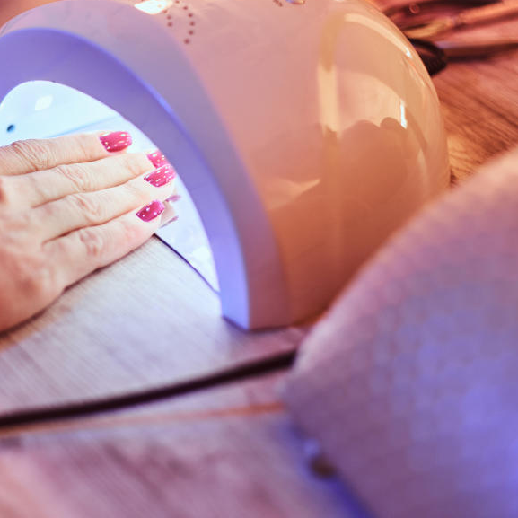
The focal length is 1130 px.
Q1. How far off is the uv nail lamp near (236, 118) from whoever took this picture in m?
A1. 0.465 m

